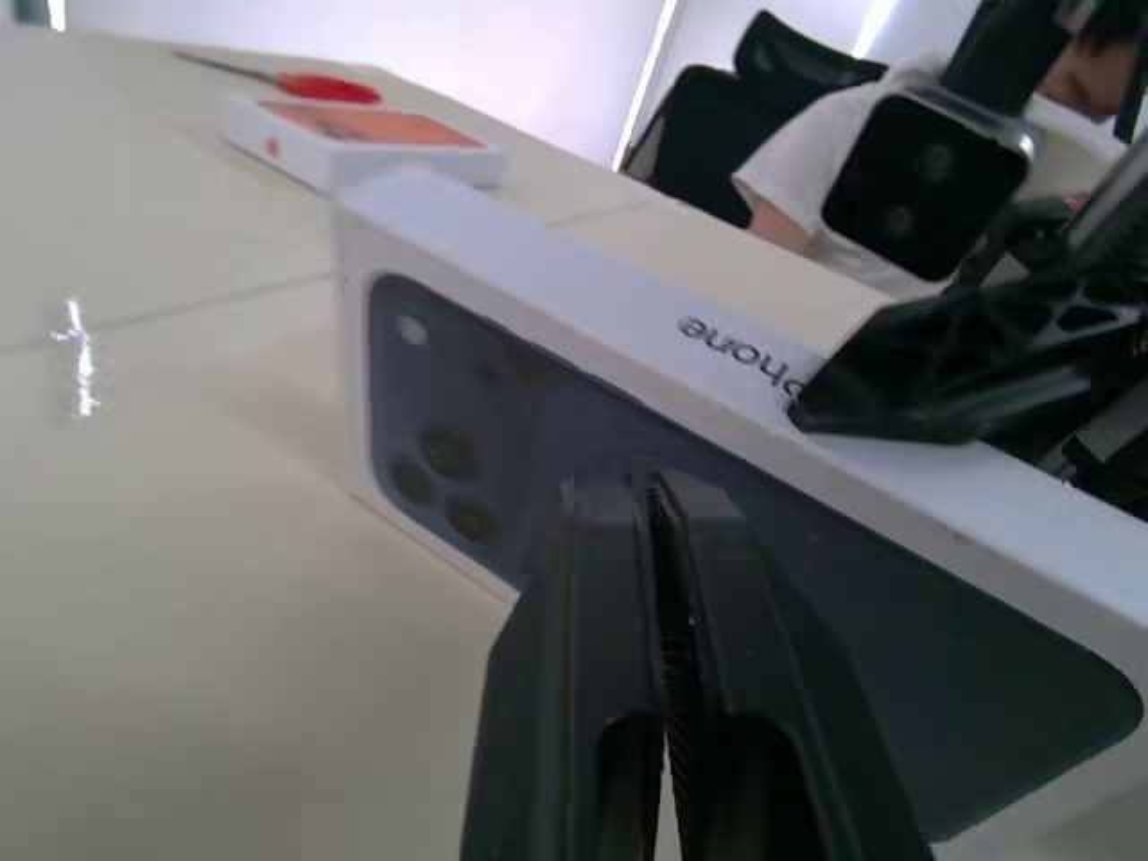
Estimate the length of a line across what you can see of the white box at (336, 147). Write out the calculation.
Real size ≈ 21.4 cm
Edges: (226, 138), (505, 163)
Apparent size = sqrt((505 - 226)^2 + (163 - 138)^2) = 280 px
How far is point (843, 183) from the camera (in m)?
0.180
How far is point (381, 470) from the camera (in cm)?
19.8
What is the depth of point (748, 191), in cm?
92.4
